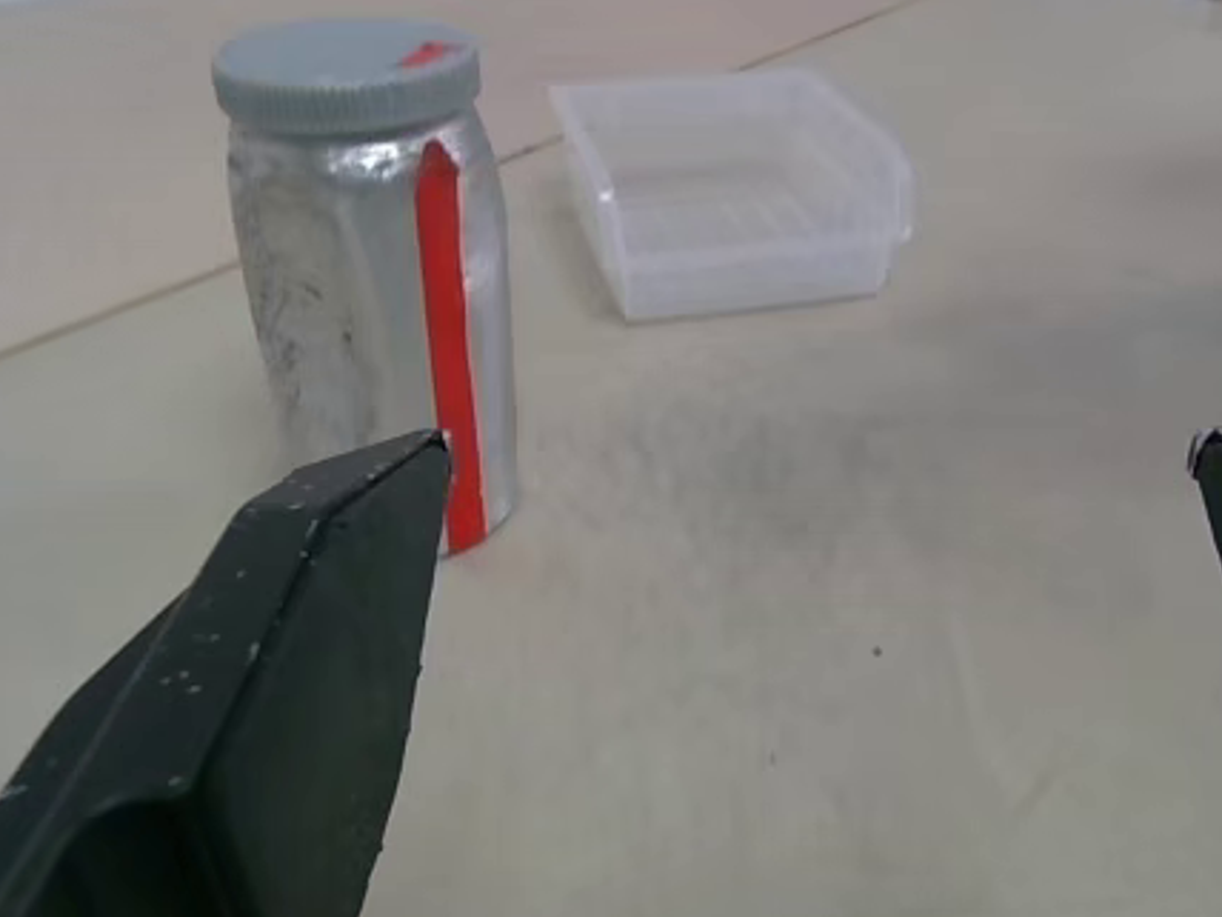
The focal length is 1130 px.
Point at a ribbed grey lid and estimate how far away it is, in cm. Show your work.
Position in the image: (306, 78)
Opposite edges: (215, 78), (478, 78)
Size in pixels = 478 - 215 = 263 px
Real size ≈ 4.9 cm
Distance from the camera = focal length * real size / size in pixels = 1130 * 4.9 / 263 = 21.1 cm
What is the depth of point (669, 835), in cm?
20.3
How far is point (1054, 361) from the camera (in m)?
0.34
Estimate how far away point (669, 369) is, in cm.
33.6
